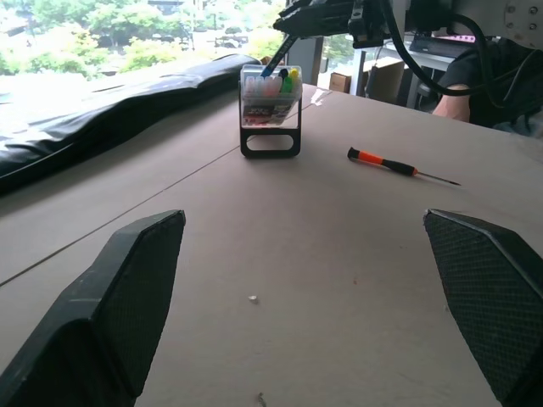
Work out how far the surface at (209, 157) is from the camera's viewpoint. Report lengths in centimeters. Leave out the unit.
40.3

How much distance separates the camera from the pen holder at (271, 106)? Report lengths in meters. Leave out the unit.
0.392

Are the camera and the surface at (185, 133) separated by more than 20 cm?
Yes

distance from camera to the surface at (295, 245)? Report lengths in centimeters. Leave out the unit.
29.0

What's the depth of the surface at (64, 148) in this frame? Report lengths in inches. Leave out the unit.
13.5

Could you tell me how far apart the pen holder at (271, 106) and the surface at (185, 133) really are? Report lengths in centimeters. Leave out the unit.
12.8

